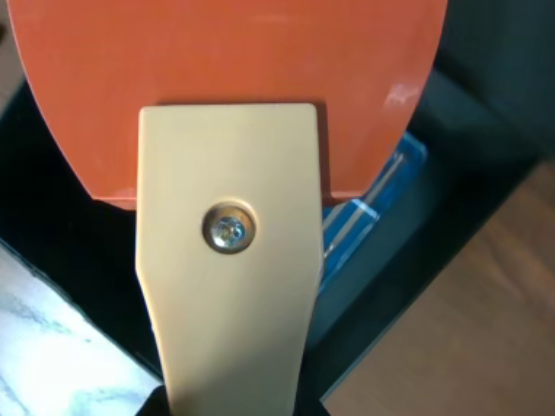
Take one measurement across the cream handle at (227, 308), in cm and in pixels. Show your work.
Real size ≈ 2.6 cm
Edges: (149, 308), (312, 308)
Apparent size = 312 − 149 = 163 px
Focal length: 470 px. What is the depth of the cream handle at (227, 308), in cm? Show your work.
Distance from the camera = focal length × real size / apparent size = 470 × 2.6 / 163 = 7.5 cm
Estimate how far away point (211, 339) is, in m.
0.077
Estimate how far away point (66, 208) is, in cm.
29.3
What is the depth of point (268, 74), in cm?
7.8
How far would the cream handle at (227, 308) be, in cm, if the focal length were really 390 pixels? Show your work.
Distance from the camera = focal length × real size / apparent size = 390 × 2.6 / 163 = 6.2 cm
